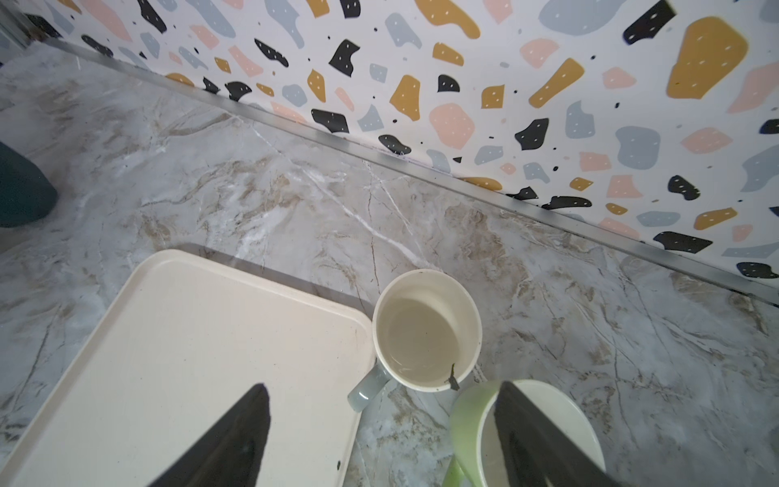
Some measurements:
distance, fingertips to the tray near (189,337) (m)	0.271
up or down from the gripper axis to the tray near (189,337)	down
